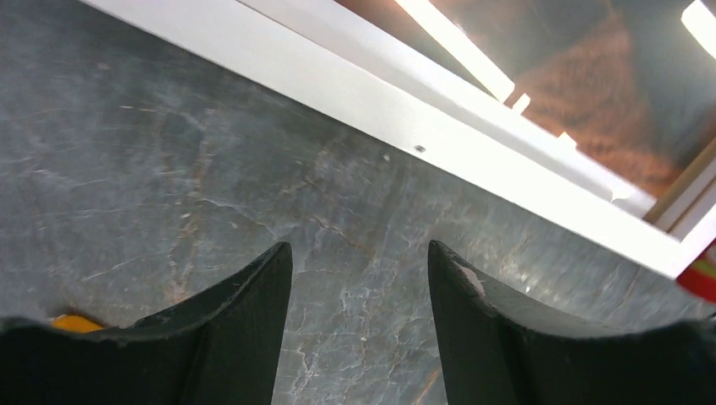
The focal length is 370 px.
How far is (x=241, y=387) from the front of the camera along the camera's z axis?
8.5 centimetres

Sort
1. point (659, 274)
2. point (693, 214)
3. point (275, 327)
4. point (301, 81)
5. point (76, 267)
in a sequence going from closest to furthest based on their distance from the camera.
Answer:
point (275, 327), point (301, 81), point (76, 267), point (693, 214), point (659, 274)

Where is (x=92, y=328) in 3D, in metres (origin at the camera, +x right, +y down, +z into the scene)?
(-0.135, 0.062, 0.180)

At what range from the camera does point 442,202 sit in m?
0.19

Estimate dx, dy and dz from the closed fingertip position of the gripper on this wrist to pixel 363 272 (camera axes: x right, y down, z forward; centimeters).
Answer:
(0.2, 1.9, 4.9)

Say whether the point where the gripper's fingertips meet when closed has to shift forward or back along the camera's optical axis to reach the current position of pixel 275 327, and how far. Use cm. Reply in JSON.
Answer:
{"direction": "back", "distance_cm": 3.1}

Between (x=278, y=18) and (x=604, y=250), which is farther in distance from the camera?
(x=604, y=250)

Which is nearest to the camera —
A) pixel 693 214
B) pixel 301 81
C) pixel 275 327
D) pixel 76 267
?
pixel 275 327

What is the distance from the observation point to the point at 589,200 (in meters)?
0.19

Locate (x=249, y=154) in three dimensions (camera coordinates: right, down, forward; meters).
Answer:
(-0.050, -0.021, 0.159)

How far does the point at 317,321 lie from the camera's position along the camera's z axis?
208 millimetres

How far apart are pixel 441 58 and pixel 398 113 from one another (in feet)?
0.09

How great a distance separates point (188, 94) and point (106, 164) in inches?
1.84

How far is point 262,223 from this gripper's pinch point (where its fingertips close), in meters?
0.05

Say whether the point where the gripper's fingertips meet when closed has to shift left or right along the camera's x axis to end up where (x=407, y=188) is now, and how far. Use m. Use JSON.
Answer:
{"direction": "right", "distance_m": 0.023}

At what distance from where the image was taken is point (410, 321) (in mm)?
222

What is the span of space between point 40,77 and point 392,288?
0.18m

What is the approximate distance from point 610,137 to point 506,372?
17.0cm

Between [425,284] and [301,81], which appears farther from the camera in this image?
[425,284]

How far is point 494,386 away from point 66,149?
0.567 feet

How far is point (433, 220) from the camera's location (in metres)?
0.19

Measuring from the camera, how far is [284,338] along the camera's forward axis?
210 mm

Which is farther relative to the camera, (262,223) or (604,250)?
(604,250)

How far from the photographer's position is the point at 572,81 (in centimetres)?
16.9

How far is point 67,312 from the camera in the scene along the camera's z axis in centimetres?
17.8

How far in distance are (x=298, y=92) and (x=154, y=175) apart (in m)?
0.07

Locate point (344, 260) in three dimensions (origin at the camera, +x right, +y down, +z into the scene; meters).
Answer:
(-0.010, 0.030, 0.193)
